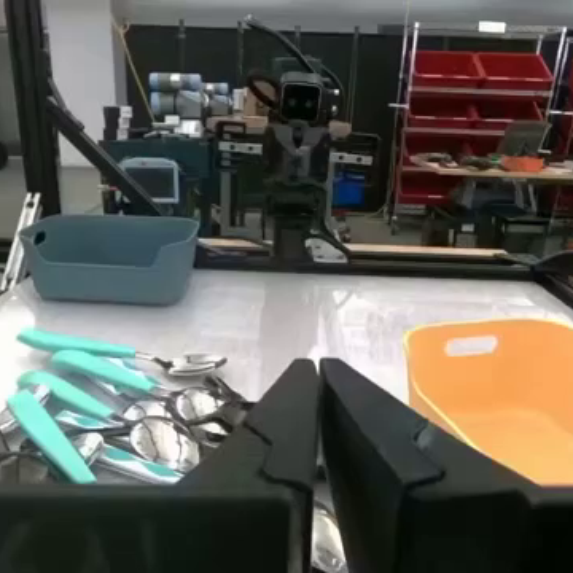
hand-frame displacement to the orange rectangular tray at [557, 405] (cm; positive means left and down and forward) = -21.9, 17.2, 25.0
